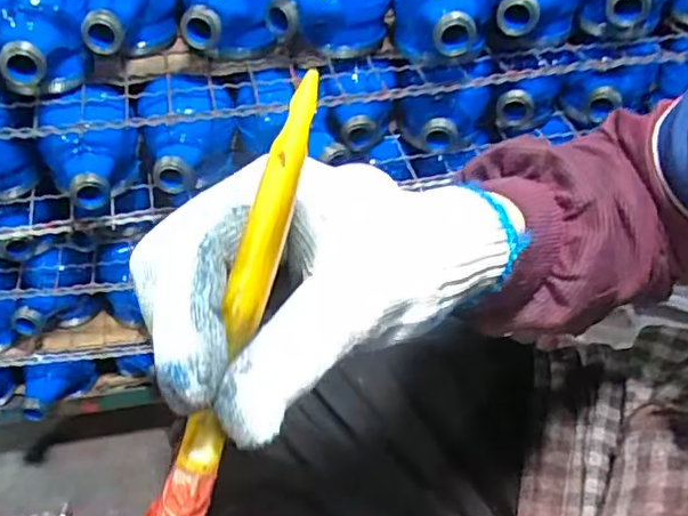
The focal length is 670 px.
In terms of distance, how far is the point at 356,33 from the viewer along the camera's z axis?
0.602 meters

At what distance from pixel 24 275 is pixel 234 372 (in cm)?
55.8

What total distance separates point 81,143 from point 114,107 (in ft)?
0.139

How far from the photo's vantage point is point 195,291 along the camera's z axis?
180 millimetres

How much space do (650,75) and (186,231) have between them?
23.43 inches

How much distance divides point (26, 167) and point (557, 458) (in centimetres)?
49.6

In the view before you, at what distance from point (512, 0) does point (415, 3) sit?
78mm

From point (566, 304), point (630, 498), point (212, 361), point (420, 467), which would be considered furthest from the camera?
point (420, 467)

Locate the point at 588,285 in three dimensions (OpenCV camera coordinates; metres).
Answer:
(0.111, 0.013, 0.317)

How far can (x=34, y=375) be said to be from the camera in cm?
69.3

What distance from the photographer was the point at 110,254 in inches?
27.36

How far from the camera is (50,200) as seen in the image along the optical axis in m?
0.596

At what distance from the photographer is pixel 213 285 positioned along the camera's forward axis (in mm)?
183

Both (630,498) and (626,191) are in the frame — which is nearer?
(626,191)

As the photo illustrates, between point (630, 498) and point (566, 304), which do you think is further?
point (630, 498)

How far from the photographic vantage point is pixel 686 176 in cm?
34.5

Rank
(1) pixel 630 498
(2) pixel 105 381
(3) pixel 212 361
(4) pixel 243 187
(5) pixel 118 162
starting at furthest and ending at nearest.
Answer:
(2) pixel 105 381 > (5) pixel 118 162 > (1) pixel 630 498 > (4) pixel 243 187 > (3) pixel 212 361

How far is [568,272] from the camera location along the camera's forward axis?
1.041ft

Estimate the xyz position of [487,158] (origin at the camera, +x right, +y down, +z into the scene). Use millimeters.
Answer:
(68, -47, 330)

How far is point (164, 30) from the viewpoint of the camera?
597 millimetres

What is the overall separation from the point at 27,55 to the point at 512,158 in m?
0.349

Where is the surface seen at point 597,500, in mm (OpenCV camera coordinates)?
(162, 157, 439)

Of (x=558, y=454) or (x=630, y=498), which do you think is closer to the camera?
(x=630, y=498)
